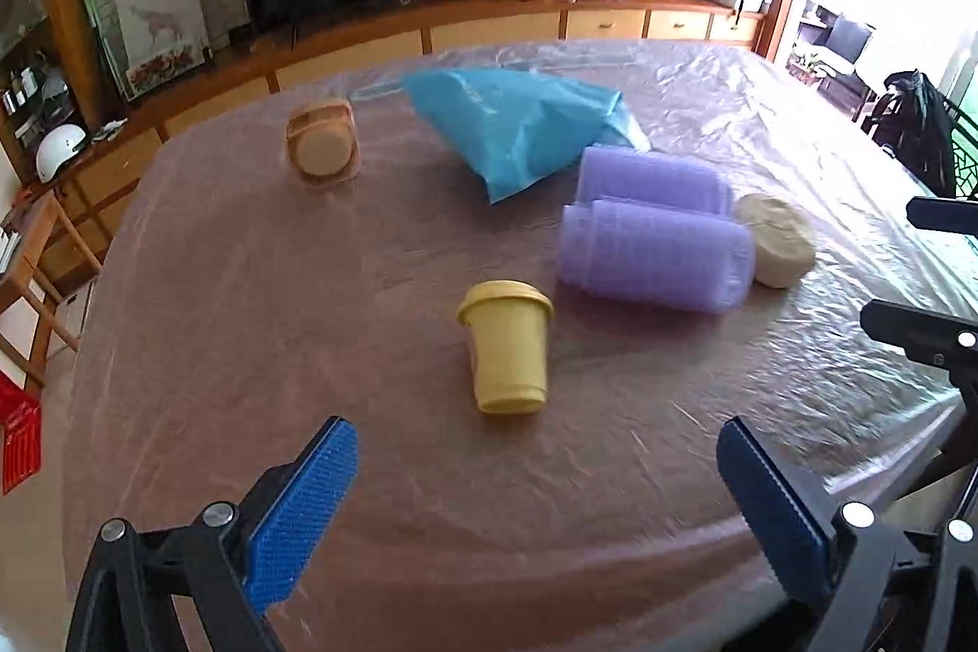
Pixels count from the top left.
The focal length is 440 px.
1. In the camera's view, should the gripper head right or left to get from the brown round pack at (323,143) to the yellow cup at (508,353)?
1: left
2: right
2
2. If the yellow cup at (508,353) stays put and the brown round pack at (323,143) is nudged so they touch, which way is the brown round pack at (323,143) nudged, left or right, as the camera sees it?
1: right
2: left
1
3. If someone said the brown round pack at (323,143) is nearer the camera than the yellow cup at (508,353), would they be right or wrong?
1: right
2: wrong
2
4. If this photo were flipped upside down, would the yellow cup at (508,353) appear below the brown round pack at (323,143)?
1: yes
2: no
2
